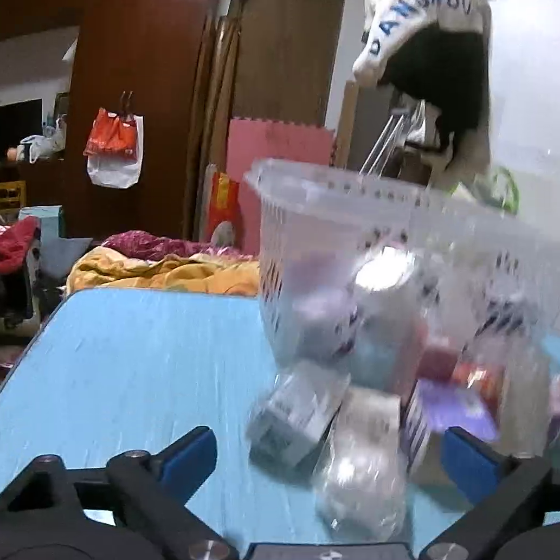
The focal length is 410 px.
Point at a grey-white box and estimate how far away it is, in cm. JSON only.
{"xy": [294, 415], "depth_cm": 19.2}
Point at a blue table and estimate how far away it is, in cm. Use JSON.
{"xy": [122, 367], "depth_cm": 24.1}
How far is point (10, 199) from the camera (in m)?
1.809
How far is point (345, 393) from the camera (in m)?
0.230
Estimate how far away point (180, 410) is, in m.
0.219
